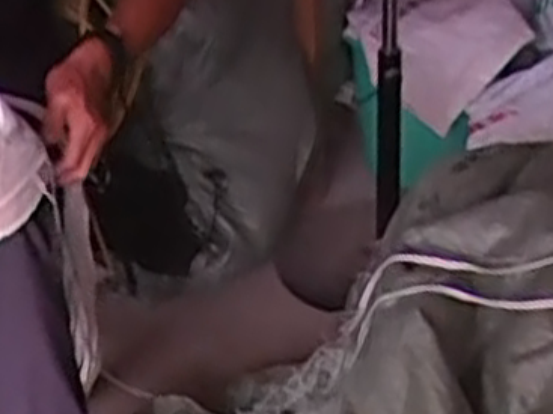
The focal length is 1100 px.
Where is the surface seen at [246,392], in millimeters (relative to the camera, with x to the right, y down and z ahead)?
(-41, 249, 1481)

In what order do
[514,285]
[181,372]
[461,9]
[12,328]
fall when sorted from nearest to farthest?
[12,328]
[514,285]
[181,372]
[461,9]

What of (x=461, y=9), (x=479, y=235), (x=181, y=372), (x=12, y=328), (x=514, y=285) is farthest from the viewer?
(x=461, y=9)

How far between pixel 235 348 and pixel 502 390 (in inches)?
29.74

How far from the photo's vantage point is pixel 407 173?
207.9 cm

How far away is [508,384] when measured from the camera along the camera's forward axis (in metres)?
1.172

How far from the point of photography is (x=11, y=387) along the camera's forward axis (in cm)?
111.7

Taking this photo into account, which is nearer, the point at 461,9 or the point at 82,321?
the point at 82,321

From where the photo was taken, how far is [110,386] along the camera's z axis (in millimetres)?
1366

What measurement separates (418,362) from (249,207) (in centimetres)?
79.3

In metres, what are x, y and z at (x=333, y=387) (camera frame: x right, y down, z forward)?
(0.070, 0.219, 1.338)

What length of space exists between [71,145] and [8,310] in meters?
0.215

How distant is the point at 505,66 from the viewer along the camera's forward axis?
6.891ft

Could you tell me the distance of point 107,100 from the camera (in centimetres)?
136.2

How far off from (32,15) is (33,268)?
414mm

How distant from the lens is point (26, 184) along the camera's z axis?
112.4 cm

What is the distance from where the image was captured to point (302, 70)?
6.927 ft

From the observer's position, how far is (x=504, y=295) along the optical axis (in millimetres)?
1233

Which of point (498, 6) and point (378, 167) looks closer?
point (378, 167)

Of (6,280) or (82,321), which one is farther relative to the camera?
(82,321)

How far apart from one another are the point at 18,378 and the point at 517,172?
79.2 centimetres

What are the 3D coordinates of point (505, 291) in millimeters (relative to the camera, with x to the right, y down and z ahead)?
(262, 97, 1261)

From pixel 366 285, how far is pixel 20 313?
0.422 metres
